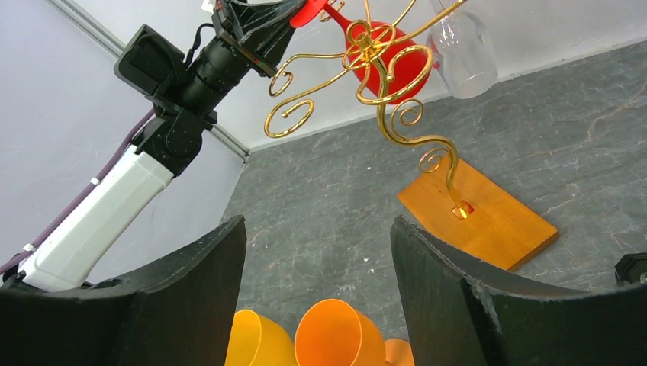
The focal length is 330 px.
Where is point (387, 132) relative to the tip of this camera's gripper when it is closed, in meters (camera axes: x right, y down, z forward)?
(0.073, -0.074, 0.214)

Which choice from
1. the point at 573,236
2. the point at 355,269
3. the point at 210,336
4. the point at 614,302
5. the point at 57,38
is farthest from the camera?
the point at 57,38

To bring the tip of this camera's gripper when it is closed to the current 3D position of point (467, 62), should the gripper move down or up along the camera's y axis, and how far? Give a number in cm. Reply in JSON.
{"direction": "up", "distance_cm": 15.7}

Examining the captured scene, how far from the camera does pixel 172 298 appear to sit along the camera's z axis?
75 millimetres

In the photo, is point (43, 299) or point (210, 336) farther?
point (210, 336)

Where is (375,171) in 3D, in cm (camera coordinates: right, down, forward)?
(10.9, -2.5, 67.0)

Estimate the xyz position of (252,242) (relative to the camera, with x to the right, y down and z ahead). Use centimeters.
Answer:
(-16.3, 13.9, 78.1)

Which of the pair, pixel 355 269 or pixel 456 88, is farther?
pixel 355 269

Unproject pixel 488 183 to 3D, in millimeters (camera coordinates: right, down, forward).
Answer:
(247, -1, 486)

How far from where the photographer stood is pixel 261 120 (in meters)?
0.957

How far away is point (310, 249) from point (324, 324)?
0.924ft

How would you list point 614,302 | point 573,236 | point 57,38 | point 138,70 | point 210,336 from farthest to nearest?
point 57,38 > point 573,236 > point 138,70 > point 210,336 > point 614,302

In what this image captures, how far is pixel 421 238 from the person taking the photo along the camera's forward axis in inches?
4.35

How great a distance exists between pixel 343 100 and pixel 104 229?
1.896 feet

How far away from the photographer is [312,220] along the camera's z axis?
2.300 ft

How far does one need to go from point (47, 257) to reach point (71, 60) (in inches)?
24.35

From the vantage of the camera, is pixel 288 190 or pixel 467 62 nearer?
pixel 467 62

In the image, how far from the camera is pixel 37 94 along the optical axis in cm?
69.7

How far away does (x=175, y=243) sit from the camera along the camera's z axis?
2.950 ft

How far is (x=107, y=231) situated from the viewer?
0.375 m

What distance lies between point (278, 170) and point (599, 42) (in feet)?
2.290

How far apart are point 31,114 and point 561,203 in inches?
38.50

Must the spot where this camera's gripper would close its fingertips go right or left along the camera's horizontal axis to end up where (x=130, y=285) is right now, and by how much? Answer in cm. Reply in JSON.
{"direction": "left", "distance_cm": 4.1}

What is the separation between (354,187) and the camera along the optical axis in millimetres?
680

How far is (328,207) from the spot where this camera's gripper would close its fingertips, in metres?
0.544

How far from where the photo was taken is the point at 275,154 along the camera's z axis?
944mm

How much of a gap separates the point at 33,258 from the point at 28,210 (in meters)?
0.435
